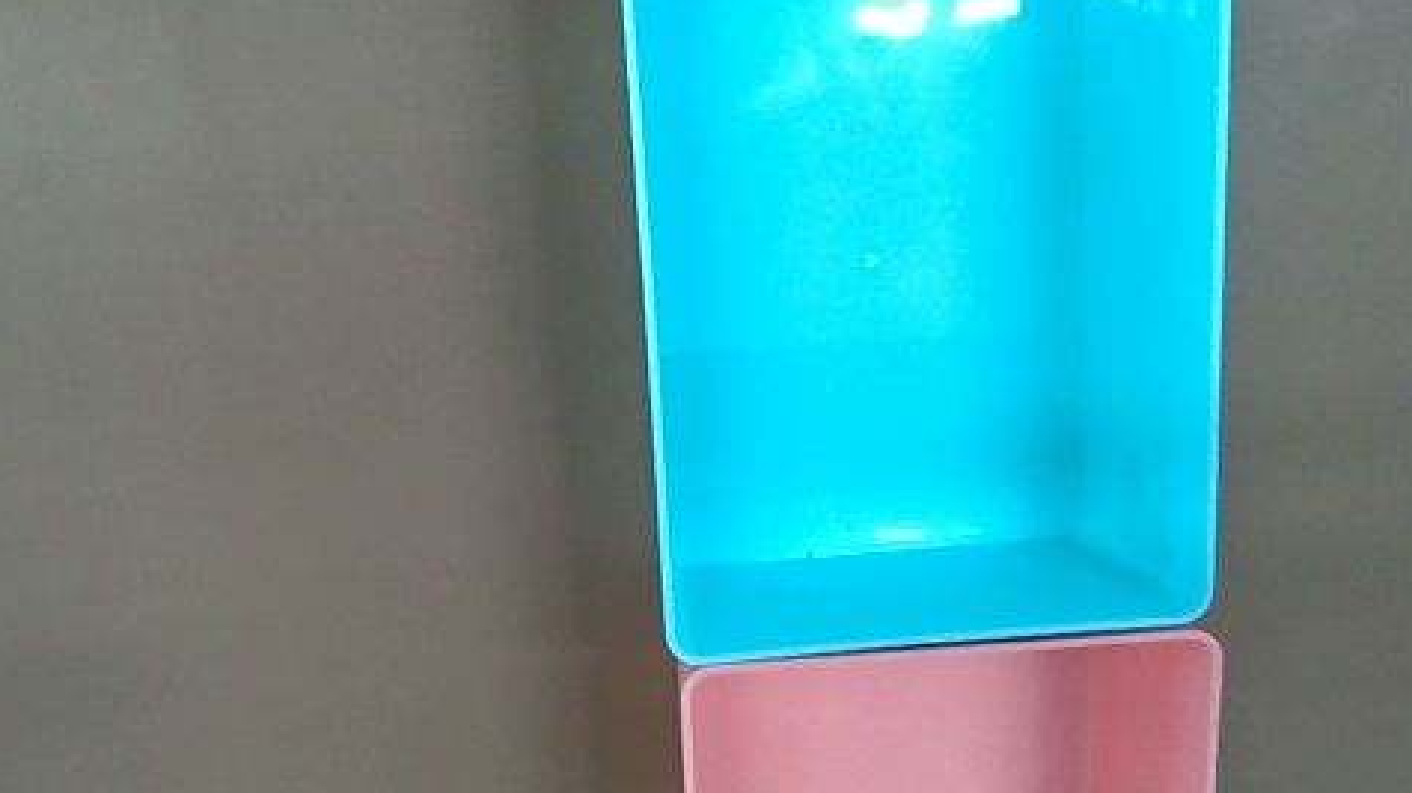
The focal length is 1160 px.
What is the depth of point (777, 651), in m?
0.504
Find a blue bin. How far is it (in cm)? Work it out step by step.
Pixel: (934, 87)
Edge pixels: (647, 274), (1220, 235)
Span in the image = √((1220 - 647)² + (274 - 235)²) = 574 px
Actual span ≈ 25.1 cm
Depth = focal length × actual span / span in the image = 1160 × 25.1 / 574 = 50.7 cm
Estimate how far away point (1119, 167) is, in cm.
53.6
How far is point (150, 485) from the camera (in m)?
0.591
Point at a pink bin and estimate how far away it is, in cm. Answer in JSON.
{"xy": [1027, 779], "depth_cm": 62.7}
